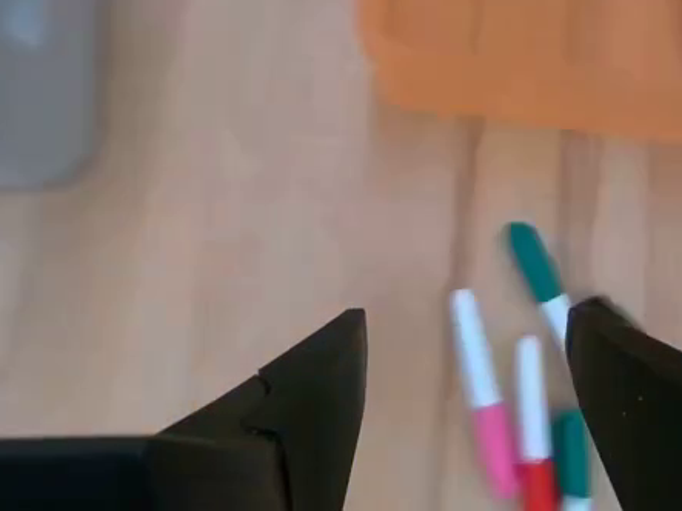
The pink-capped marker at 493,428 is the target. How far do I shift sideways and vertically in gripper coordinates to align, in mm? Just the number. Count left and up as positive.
-22, -91

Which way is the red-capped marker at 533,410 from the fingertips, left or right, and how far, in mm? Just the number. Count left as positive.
-40

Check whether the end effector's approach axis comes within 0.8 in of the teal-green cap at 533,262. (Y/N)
N.

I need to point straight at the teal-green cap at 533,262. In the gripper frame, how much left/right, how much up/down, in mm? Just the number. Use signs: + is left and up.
-42, -31

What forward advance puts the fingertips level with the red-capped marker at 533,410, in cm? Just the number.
8.0

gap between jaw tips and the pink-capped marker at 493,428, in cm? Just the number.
11.9

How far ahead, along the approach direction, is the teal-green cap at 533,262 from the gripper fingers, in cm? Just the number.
11.1

